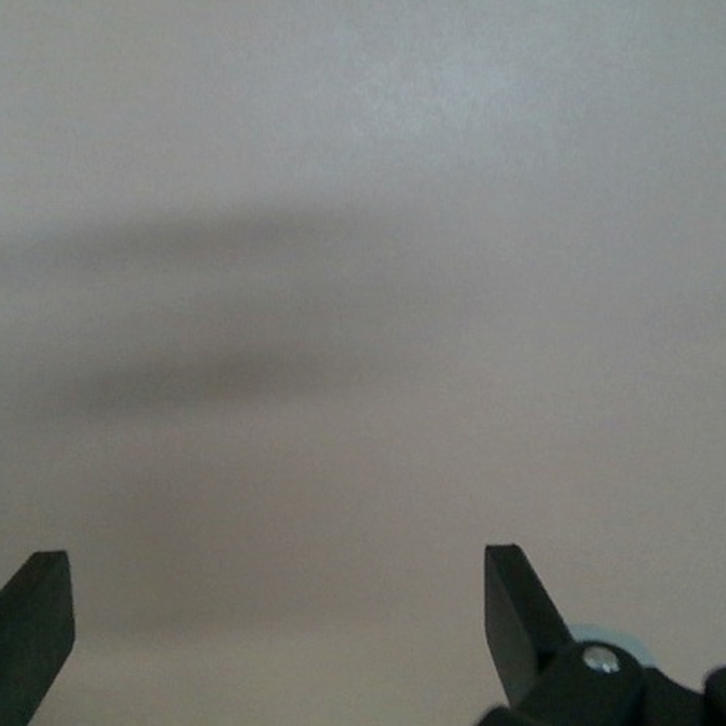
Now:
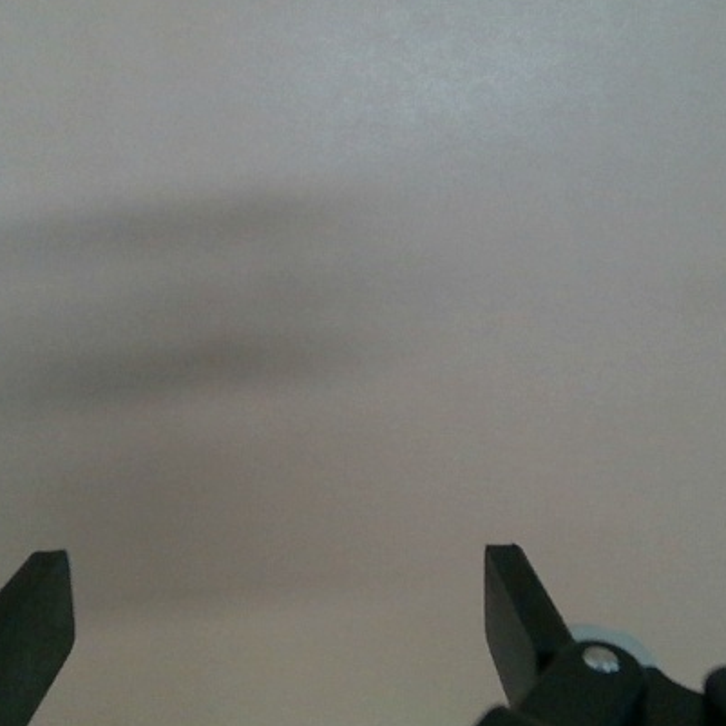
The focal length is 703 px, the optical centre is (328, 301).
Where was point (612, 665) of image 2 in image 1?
on the gripper
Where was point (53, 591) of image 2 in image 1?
on the gripper
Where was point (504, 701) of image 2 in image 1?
on the gripper
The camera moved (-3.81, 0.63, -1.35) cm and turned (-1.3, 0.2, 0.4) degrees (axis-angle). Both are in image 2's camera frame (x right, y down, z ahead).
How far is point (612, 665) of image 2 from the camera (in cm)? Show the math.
Match in image 1: it moves with the camera, so can't triangulate
Estimated depth: about 10.2 cm
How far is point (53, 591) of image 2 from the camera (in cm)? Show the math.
Match in image 1: it moves with the camera, so can't triangulate
Estimated depth: about 13.9 cm
